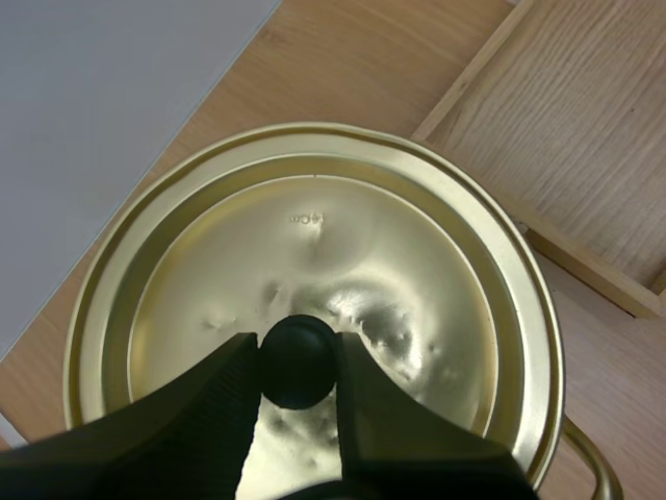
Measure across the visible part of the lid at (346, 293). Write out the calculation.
Actual size ≈ 17.0 cm
Endpoints: (96, 260), (556, 321)
Apparent size = √((556 − 96)² + (321 − 260)²) = 464 px
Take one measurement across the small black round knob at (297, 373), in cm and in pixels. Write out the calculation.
Actual size ≈ 2.8 cm
Endpoints: (297, 316), (297, 408)
Apparent size = 408 − 316 = 92 px
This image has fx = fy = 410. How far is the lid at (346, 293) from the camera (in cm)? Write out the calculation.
Distance = focal length × actual size / apparent size = 410 × 17.0 / 464 = 15.0 cm
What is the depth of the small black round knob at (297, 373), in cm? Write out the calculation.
Distance = focal length × actual size / apparent size = 410 × 2.8 / 92 = 12.5 cm
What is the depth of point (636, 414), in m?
0.21
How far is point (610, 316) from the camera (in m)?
0.22
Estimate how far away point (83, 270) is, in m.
0.29
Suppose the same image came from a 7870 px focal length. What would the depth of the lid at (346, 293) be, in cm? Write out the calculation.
Distance = focal length × actual size / apparent size = 7870 × 17.0 / 464 = 288.3 cm
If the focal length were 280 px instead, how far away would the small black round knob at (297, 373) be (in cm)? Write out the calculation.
Distance = focal length × actual size / apparent size = 280 × 2.8 / 92 = 8.5 cm
